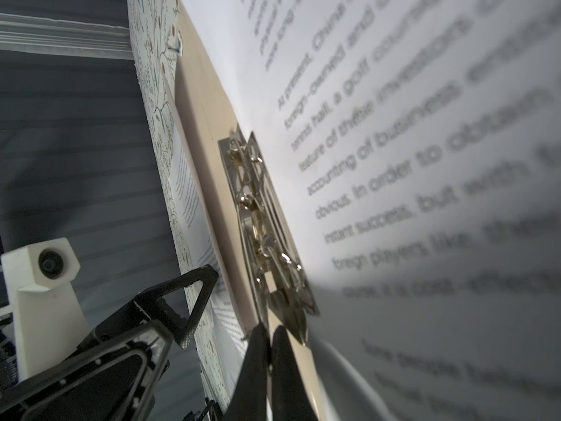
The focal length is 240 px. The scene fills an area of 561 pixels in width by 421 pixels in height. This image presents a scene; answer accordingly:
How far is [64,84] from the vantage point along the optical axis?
0.505 meters

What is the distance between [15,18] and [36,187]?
0.314 m

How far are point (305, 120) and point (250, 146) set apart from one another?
0.041m

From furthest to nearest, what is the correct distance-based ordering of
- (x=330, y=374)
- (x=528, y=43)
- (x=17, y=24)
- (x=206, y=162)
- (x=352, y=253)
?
(x=17, y=24) → (x=206, y=162) → (x=330, y=374) → (x=352, y=253) → (x=528, y=43)

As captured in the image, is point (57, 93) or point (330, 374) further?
point (57, 93)

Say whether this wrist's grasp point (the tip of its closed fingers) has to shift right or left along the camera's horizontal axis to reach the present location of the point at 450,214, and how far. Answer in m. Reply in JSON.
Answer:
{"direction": "right", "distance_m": 0.033}

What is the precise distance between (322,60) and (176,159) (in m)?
0.290

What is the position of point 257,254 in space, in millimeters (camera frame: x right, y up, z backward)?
(-10, -18, -103)

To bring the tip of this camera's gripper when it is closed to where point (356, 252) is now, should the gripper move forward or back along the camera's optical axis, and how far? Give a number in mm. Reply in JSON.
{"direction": "back", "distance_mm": 35}

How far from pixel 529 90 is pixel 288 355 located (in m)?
0.079

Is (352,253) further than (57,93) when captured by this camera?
No

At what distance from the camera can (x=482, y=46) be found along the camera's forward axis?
1.32 inches

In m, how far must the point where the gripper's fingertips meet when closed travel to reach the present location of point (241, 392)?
0.033

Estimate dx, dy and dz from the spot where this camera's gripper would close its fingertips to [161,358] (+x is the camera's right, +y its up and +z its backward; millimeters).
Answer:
(-56, -21, -24)

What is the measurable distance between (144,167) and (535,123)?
0.667 meters

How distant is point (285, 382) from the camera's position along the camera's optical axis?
0.066 metres

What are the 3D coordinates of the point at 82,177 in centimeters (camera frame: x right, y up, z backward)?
(-44.6, 7.0, -51.5)

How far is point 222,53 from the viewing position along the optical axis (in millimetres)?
97

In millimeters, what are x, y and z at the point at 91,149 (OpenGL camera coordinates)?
(-434, 131, -525)

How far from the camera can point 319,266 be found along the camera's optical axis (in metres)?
0.075

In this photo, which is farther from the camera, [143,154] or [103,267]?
[143,154]

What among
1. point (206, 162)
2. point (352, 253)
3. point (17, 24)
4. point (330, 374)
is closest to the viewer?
point (352, 253)

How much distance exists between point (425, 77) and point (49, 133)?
0.704 metres

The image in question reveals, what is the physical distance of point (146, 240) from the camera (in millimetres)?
575

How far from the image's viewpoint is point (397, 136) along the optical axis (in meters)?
0.044

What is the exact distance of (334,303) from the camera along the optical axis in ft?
0.241

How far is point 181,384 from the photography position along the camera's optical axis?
0.614m
